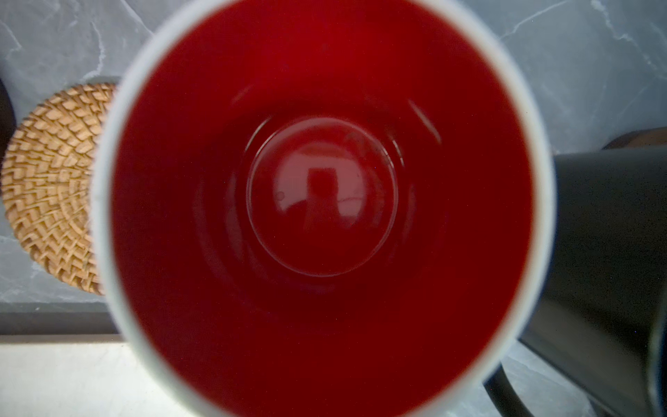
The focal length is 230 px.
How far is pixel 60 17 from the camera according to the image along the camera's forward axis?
120mm

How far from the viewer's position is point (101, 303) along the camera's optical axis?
0.450 feet

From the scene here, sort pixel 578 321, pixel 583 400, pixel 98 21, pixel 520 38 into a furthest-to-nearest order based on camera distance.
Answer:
1. pixel 583 400
2. pixel 520 38
3. pixel 98 21
4. pixel 578 321

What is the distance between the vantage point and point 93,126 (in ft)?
0.400

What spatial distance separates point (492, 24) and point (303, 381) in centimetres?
19.9

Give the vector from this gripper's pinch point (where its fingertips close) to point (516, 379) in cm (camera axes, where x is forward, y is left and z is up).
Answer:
(7.9, -14.3, -7.3)

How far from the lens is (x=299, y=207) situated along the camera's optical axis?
0.398 ft

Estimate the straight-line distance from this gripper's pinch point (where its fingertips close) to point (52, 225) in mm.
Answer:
152

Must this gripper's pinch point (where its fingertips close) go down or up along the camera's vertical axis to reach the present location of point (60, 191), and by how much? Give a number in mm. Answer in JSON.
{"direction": "up", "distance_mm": 56}

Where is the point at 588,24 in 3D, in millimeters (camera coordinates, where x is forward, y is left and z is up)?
(150, -169, 106)

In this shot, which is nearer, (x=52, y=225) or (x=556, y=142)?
(x=52, y=225)

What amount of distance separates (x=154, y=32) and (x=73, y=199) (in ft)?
0.309

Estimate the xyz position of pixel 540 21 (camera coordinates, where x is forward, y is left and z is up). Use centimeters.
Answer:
(14.7, -13.5, 10.6)

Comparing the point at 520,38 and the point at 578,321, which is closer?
the point at 578,321

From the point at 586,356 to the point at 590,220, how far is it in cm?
3.4

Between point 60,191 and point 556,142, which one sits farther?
point 556,142

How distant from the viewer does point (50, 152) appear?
121 millimetres

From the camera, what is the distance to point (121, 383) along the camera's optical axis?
0.140 metres

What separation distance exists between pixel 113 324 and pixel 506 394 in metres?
0.222

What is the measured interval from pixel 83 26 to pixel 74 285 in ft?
0.424

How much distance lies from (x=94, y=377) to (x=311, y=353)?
16.1 cm

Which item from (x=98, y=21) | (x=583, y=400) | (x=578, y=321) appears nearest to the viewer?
(x=578, y=321)

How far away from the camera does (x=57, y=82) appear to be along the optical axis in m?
0.123

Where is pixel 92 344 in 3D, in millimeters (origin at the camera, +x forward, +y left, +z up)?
(136, 135, -78)

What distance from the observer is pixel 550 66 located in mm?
150

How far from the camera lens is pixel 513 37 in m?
0.146

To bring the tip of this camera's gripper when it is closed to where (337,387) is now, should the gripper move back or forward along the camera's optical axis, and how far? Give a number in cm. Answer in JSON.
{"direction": "back", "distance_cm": 3.9}
